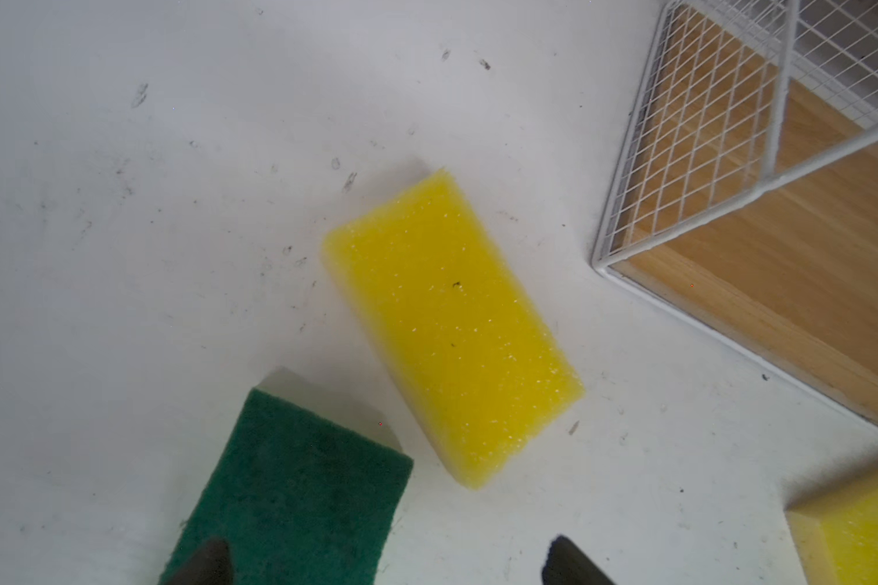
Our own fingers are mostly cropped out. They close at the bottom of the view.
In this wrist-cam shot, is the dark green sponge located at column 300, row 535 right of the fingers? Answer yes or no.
no

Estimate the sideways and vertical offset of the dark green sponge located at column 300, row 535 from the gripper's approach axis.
29 mm left and 35 mm down

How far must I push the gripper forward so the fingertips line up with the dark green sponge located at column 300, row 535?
33 mm

